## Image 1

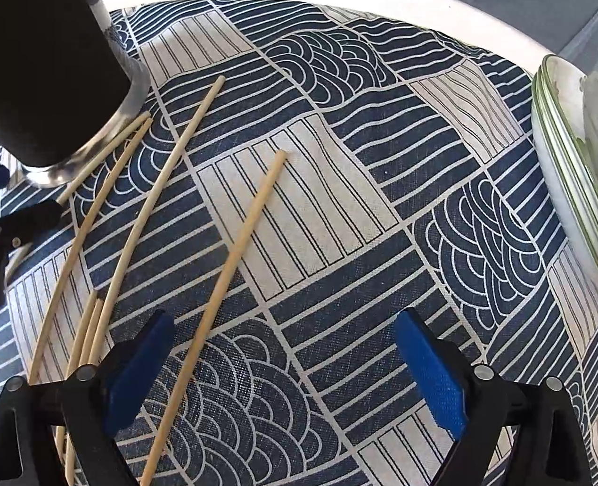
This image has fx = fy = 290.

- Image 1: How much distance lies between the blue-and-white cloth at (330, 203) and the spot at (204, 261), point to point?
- The real-world distance between the blue-and-white cloth at (330, 203) and the spot at (204, 261) is approximately 6.3 centimetres.
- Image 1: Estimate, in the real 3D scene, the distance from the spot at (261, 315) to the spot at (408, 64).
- Between the spot at (261, 315) and the spot at (408, 64), the distance is 18.8 centimetres.
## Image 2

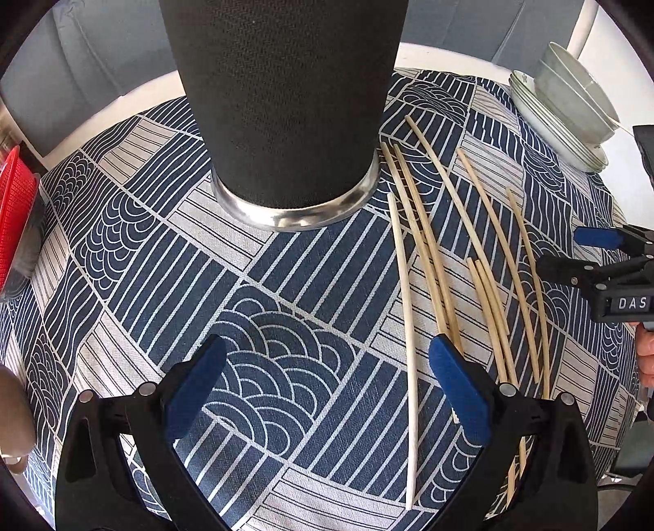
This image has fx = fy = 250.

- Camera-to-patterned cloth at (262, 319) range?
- As far as I can tell, the patterned cloth at (262, 319) is 12.6 centimetres from the camera.
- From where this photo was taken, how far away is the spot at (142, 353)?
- From the lens, the spot at (142, 353) is about 11.3 centimetres away.
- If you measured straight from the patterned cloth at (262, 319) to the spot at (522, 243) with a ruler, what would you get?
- The patterned cloth at (262, 319) and the spot at (522, 243) sit about 19.2 centimetres from each other.
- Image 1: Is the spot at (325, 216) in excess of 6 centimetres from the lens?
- yes
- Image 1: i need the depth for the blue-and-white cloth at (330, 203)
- As far as I can tell, the blue-and-white cloth at (330, 203) is 13.3 centimetres from the camera.
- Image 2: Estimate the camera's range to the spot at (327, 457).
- From the lens, the spot at (327, 457) is about 10.0 centimetres away.
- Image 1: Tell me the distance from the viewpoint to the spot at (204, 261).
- The depth of the spot at (204, 261) is 12.3 centimetres.
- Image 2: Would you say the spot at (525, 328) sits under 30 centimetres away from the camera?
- yes
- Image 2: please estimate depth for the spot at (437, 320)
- The depth of the spot at (437, 320) is 12.7 centimetres.
